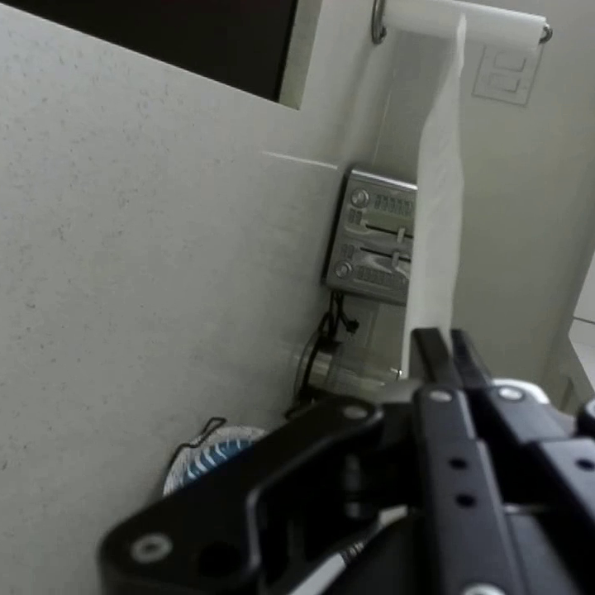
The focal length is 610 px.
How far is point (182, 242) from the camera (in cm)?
61.2
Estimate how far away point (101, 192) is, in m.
0.46
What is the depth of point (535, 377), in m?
1.44
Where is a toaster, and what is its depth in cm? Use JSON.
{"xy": [369, 235], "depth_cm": 118.8}
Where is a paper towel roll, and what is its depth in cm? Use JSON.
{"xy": [492, 26], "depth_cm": 105.2}
